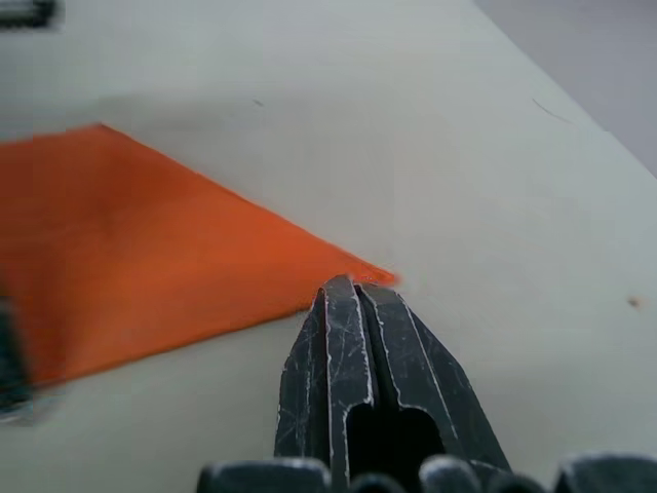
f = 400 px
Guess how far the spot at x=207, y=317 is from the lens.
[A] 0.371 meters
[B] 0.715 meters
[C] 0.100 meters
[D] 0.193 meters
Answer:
[C]
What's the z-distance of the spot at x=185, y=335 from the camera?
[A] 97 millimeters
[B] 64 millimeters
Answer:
[A]
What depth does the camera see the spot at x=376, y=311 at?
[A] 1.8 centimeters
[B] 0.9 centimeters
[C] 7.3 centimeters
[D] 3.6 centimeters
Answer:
[C]
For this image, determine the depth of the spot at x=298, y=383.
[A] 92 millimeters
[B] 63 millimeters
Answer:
[B]
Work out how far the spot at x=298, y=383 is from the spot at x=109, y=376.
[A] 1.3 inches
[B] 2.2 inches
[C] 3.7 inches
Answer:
[B]
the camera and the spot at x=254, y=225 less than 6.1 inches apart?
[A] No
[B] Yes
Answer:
[B]
